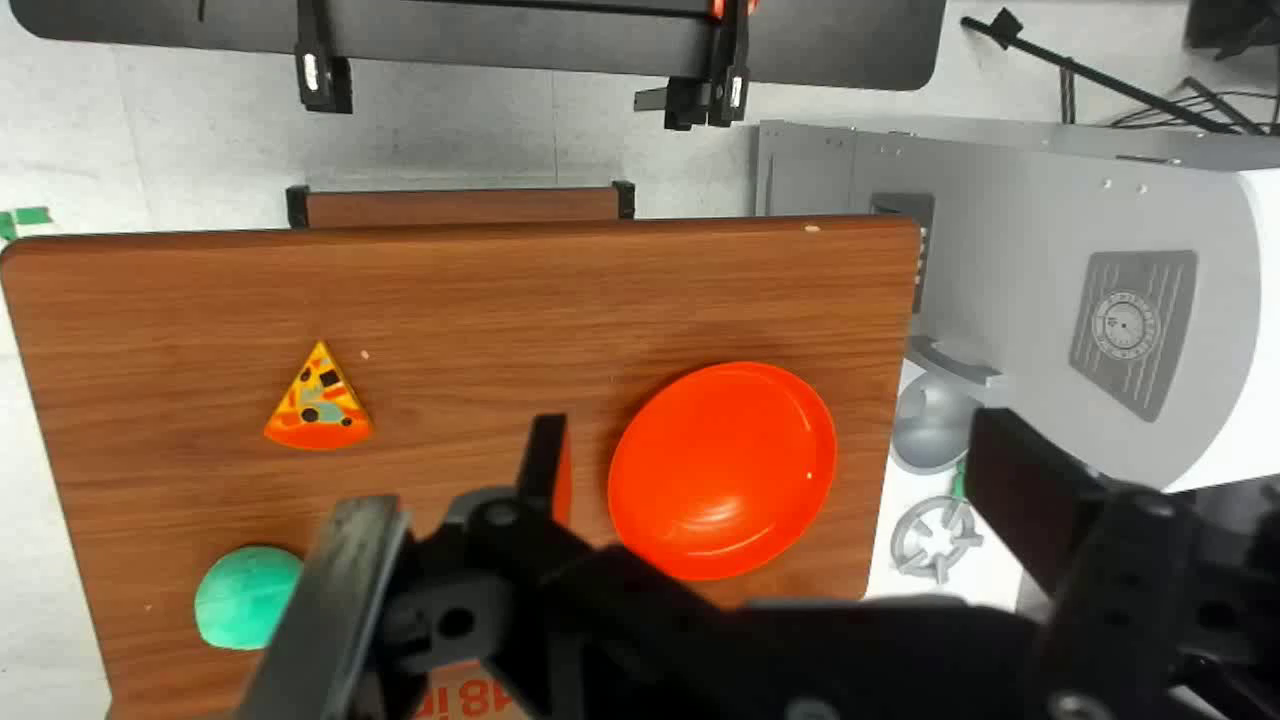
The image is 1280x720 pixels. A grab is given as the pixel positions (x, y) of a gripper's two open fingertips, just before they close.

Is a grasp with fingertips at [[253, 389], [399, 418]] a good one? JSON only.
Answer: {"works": true}

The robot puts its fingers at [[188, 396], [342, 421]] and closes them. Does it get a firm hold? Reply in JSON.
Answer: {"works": false, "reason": "finger_hits_object"}

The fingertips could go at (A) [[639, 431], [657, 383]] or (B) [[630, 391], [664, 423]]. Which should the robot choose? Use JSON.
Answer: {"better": "B", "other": "too_narrow"}

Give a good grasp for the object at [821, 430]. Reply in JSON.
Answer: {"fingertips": [[773, 415], [819, 361]]}

